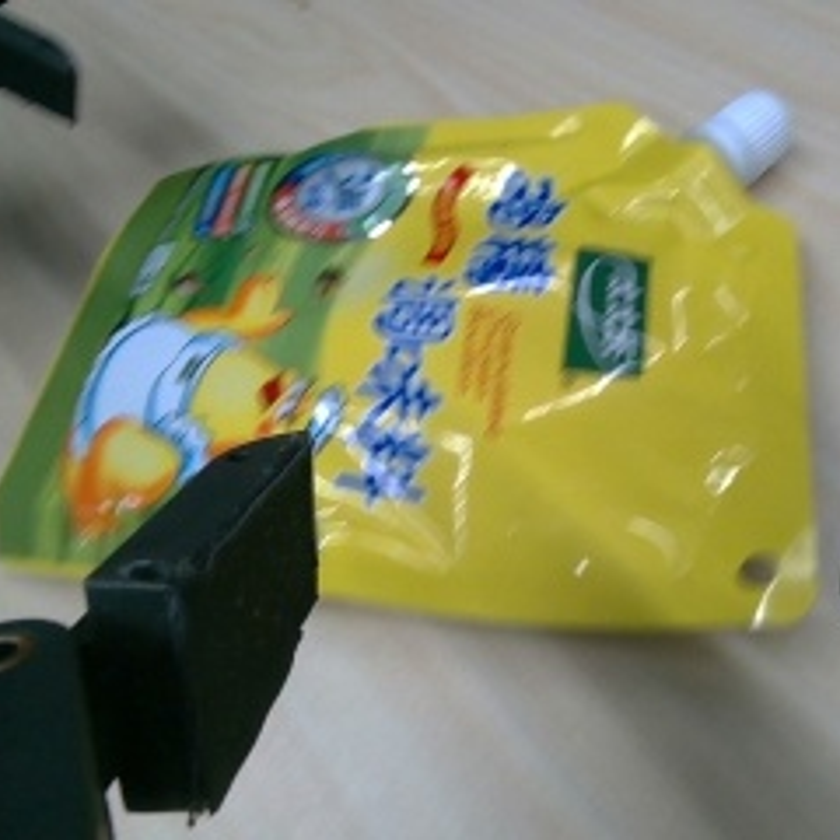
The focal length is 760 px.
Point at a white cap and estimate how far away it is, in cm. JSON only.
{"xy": [747, 131], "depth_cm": 20.6}
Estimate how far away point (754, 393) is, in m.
0.17
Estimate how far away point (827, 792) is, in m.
0.14
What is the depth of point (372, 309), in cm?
19.0
